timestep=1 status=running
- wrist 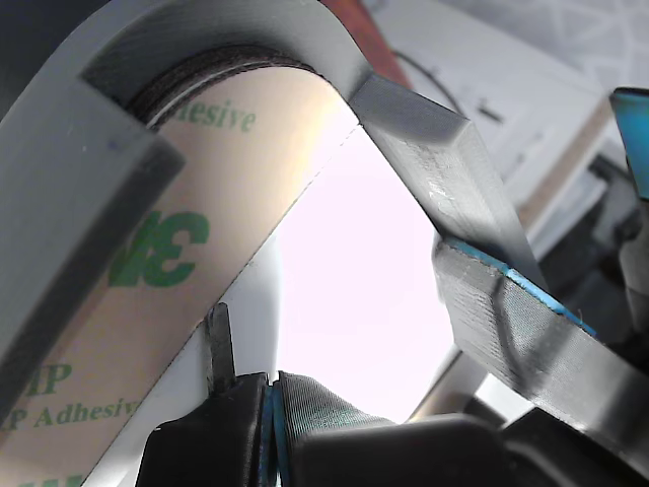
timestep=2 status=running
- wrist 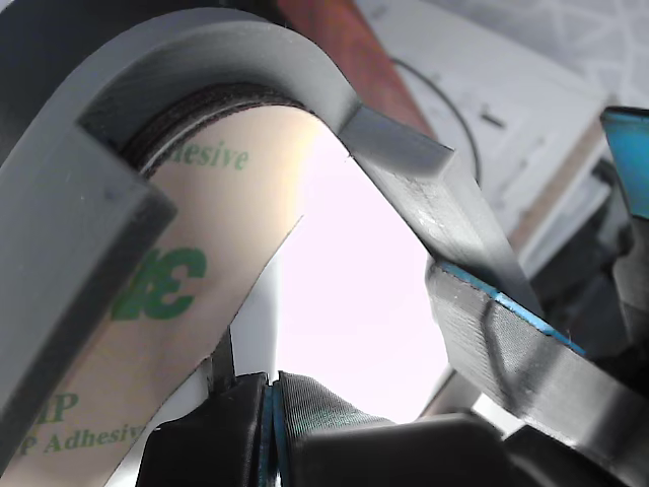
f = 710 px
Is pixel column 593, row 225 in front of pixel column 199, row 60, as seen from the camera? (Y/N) N
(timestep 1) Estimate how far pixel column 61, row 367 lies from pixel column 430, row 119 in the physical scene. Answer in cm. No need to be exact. 7
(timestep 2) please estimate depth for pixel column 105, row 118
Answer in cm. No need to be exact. 8
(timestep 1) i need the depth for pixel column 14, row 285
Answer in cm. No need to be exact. 7
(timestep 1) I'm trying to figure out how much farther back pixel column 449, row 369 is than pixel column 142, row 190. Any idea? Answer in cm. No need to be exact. 13
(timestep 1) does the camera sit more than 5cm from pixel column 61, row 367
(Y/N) Y
